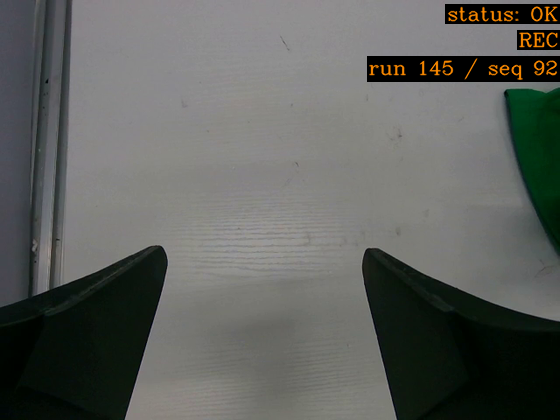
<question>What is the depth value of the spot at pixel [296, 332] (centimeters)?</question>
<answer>Approximately 26.9 centimeters</answer>
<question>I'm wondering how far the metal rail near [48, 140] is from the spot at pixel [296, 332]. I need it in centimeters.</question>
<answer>Approximately 27.4 centimeters</answer>
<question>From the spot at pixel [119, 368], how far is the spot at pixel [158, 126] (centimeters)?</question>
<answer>Approximately 23.0 centimeters</answer>
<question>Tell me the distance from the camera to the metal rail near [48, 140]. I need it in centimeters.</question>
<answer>Approximately 30.4 centimeters</answer>
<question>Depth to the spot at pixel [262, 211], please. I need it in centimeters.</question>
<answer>Approximately 28.5 centimeters</answer>
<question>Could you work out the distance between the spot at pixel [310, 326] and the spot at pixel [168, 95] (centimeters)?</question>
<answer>Approximately 23.0 centimeters</answer>
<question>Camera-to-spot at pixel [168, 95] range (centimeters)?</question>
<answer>Approximately 29.9 centimeters</answer>
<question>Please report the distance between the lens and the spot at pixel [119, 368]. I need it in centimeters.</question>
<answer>Approximately 10.8 centimeters</answer>
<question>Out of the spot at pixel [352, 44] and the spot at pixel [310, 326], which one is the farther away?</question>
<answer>The spot at pixel [352, 44]</answer>
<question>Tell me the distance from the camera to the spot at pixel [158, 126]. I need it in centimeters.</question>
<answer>Approximately 29.4 centimeters</answer>
